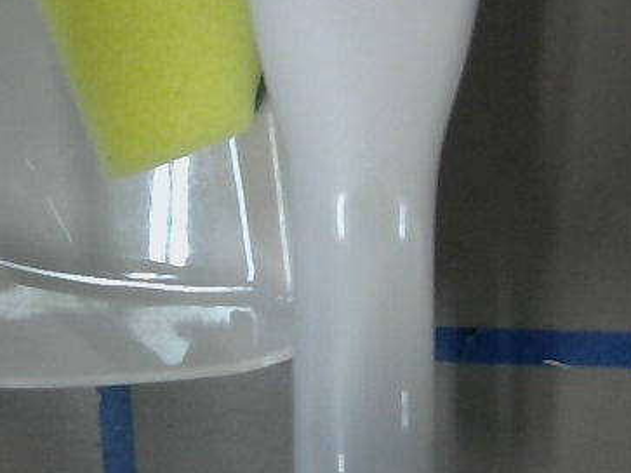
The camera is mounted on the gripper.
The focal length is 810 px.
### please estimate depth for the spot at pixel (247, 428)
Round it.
About 23 cm from the camera.

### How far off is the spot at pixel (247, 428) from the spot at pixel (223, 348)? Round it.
That's roughly 4 cm.

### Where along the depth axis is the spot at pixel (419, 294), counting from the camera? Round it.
That's 13 cm.

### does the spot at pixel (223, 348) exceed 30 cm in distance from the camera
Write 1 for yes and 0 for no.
0

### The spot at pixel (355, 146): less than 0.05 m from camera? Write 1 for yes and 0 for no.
0

